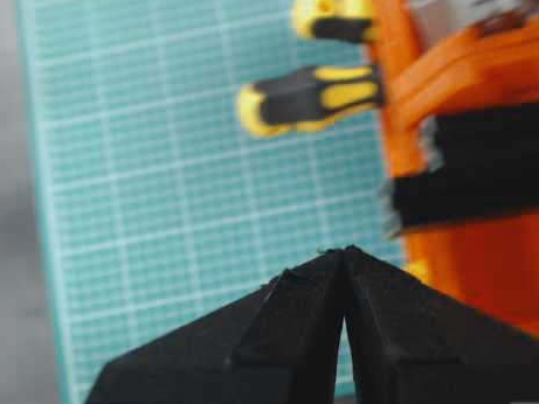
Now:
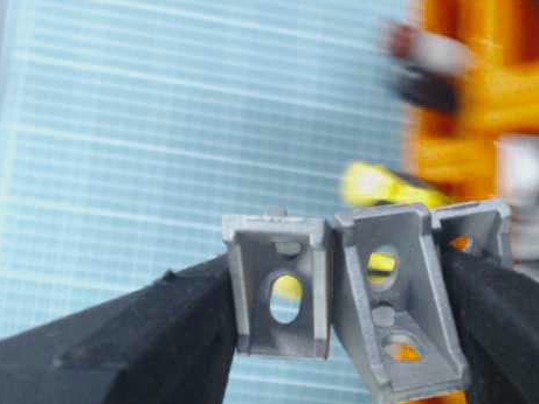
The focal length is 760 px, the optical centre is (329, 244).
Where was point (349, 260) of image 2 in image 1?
moved
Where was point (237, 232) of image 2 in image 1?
moved
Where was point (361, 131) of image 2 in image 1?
hidden
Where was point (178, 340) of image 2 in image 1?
on the gripper
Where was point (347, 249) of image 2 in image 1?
moved
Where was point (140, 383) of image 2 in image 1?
on the gripper
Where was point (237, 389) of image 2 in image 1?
hidden
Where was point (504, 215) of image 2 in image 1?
moved
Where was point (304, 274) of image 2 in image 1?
moved
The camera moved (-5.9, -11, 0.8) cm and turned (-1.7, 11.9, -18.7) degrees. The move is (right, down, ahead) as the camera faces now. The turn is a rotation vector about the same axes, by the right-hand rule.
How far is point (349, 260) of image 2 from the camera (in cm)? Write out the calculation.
In image 1: it moved, so can't triangulate
Depth: about 12.9 cm
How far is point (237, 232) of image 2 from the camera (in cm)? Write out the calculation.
In image 1: it moved, so can't triangulate
Depth: about 12.9 cm
